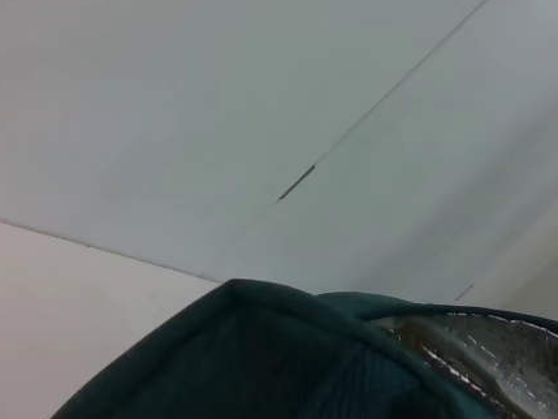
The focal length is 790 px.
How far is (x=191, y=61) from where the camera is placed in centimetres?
50.0

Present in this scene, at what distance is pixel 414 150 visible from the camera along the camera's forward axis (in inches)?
31.65

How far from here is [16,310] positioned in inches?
17.81

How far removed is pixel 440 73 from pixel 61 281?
15.06 inches

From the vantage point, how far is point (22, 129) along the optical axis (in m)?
0.460

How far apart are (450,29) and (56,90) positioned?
1.154 feet

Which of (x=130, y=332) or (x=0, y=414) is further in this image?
(x=130, y=332)

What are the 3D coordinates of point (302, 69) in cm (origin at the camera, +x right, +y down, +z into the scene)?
(1.7, -10.3, 57.6)

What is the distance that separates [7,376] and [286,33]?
27.7 cm

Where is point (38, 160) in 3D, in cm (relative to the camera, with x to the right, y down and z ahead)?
(-14.5, -3.0, 48.9)

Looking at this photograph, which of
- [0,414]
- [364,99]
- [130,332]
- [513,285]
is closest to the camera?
[0,414]

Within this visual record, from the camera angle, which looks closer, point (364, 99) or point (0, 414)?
point (0, 414)

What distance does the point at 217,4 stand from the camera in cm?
47.4

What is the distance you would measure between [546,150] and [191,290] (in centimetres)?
59.5

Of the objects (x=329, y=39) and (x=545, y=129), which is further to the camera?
(x=545, y=129)

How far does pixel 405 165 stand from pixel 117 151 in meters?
0.377

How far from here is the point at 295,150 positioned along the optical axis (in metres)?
0.660

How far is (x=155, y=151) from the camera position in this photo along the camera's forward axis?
1.802 feet

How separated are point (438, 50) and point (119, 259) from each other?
0.320 meters

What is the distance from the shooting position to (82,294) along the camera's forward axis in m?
0.531

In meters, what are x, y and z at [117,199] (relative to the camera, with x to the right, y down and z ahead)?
(-0.113, -0.007, 0.567)

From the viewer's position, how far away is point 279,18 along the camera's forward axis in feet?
1.697

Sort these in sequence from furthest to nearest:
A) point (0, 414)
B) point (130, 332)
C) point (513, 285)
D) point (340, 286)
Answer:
1. point (513, 285)
2. point (340, 286)
3. point (130, 332)
4. point (0, 414)
